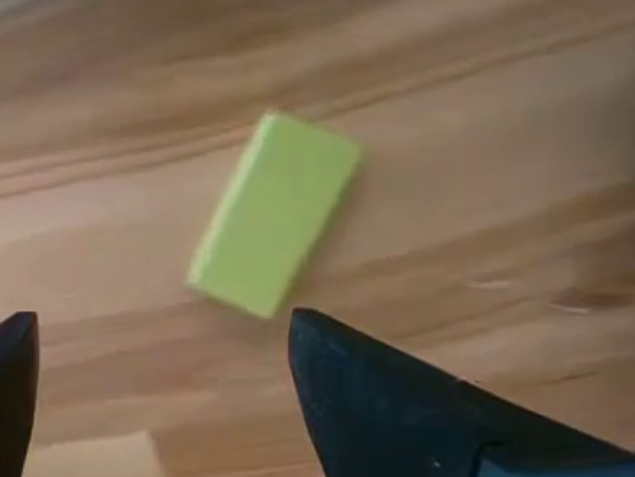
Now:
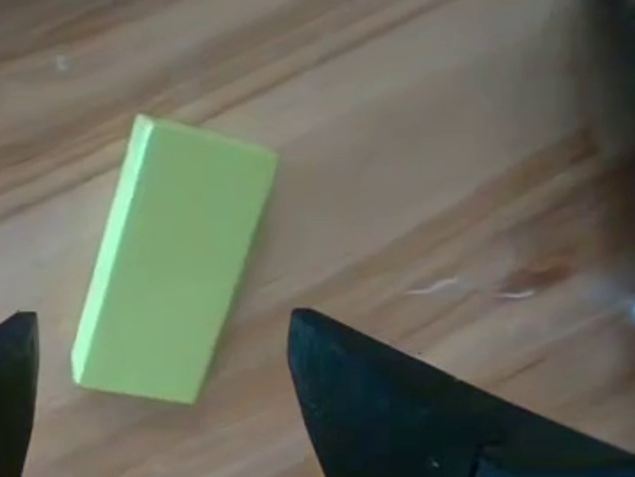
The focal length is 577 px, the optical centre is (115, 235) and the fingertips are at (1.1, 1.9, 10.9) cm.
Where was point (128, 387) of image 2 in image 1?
[224, 298]
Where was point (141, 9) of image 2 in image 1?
[285, 35]
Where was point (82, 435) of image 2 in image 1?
[183, 331]
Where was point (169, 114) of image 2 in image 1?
[292, 111]
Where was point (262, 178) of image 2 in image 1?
[345, 169]
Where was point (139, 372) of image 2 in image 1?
[234, 290]
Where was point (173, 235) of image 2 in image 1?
[276, 197]
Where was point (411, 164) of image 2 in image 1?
[484, 179]
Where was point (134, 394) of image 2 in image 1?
[227, 305]
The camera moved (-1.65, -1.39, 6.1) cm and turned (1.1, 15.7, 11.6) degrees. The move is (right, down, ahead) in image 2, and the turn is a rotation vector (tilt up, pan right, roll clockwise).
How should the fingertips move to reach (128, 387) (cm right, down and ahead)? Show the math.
In image 1: (224, 298)
Lens distortion: small
Corrected for the turn = (224, 298) rotated by (-1.1, -15.7, -11.6) degrees = (77, 301)
Disparity in y = 301 - 387 = -86 px
Pixels from centre = 301 - 235 = 66 px
Depth = (focal length · move down - pixels from centre · move ahead) / disparity = (577 · (-1.39) - 66 · 6.1) / (-86) = (-802.03 - 402.6) / (-86) = -1204.63 / (-86) = 14.0 cm
Right of the camera = (x - centre x) · depth / focal length = (128 - 115) · 14.0 / 577 = 0.3 cm
Down from the camera = (y - centre y) · depth / focal length = (387 - 235) · 14.0 / 577 = 3.7 cm
From the fingertips = (right, down, depth) - fingertips = (0.3, 3.7, 14.0) - (1.1, 1.9, 10.9) = (-0.8, 1.8, 3.1) cm
Between the fingers? no
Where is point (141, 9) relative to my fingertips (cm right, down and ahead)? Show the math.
In image 1: (285, 35)
Lens distortion: small
Corrected for the turn = (285, 35) rotated by (-1.1, -15.7, -11.6) degrees = (82, 40)
Disparity in x = 82 - 141 = -59 px
Pixels from centre = 82 - 115 = -33 px
Depth = (focal length · move right - pixels from centre · move ahead) / disparity = (577 · (-1.65) - (-33) · 6.1) / (-59) = (-952.05 - (-201.3)) / (-59) = -750.75 / (-59) = 12.7 cm
Right of the camera = (x - centre x) · depth / focal length = (141 - 115) · 12.7 / 577 = 0.6 cm
Down from the camera = (y - centre y) · depth / focal length = (9 - 235) · 12.7 / 577 = -5.0 cm
From the fingertips = (right, down, depth) - fingertips = (0.6, -5.0, 12.7) - (1.1, 1.9, 10.9) = (-0.5, -6.9, 1.8) cm
Between the fingers? no
